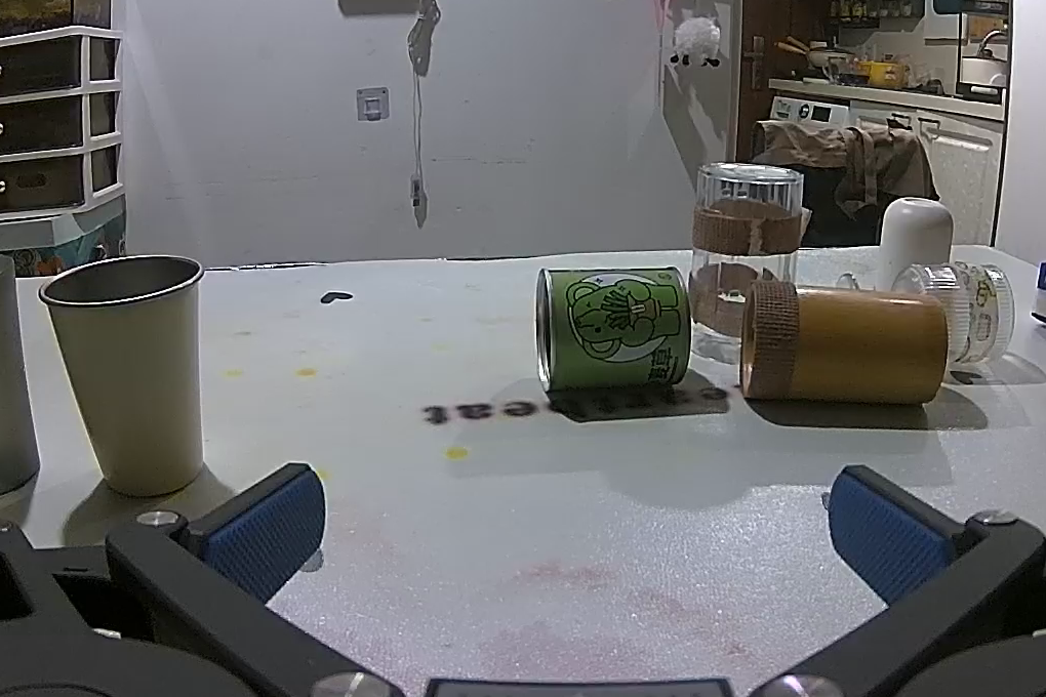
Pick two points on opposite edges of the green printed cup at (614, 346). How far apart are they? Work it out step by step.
Actual size ≈ 7.1 cm
Edge pixels: (613, 269), (615, 393)
Size in the image = √((615 - 613)² + (393 - 269)²) = 124 px
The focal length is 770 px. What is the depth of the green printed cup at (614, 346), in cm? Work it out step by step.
Depth = focal length · actual size / size in the image = 770 · 7.1 / 124 = 44.1 cm
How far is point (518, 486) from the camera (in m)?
0.354
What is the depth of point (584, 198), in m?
1.350
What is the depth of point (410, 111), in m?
1.250
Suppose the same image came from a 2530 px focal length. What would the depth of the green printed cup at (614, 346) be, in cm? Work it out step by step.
Depth = focal length · actual size / size in the image = 2530 · 7.1 / 124 = 144.9 cm
